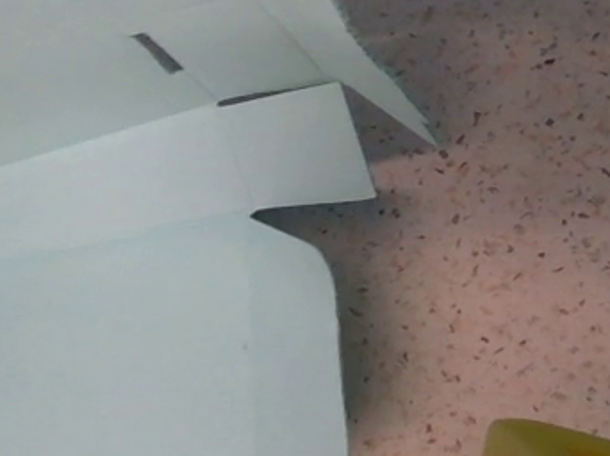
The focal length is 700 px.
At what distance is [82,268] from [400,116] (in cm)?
13.0

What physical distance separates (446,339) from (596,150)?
2.85 inches

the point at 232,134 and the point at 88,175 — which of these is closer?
the point at 232,134

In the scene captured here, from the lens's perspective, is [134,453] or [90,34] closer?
[90,34]

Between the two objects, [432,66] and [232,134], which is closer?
[232,134]

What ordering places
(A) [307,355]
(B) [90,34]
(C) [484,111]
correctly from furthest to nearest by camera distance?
1. (C) [484,111]
2. (A) [307,355]
3. (B) [90,34]

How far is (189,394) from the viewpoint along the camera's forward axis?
22.5 cm

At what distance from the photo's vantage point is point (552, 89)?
0.23 metres

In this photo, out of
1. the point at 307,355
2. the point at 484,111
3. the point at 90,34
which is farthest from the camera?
the point at 484,111

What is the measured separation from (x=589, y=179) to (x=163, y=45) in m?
0.13

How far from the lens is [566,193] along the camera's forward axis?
0.22 m

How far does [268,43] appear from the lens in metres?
0.18

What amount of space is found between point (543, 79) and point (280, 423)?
0.441 ft

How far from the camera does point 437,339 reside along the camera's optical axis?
22.3 centimetres

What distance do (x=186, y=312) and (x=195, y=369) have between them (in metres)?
0.02

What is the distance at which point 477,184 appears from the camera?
0.23 metres

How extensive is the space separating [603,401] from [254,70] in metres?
0.13

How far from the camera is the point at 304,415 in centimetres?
20.4

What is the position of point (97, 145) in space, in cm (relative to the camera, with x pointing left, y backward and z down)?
(7.3, -23.8, -2.9)

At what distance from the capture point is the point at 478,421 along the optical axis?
0.704 ft

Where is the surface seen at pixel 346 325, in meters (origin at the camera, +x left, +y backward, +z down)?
(-0.013, -0.234, 0.032)

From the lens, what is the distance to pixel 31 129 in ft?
0.76

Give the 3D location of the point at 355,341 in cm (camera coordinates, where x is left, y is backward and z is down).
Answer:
(-1.6, -23.2, 3.7)
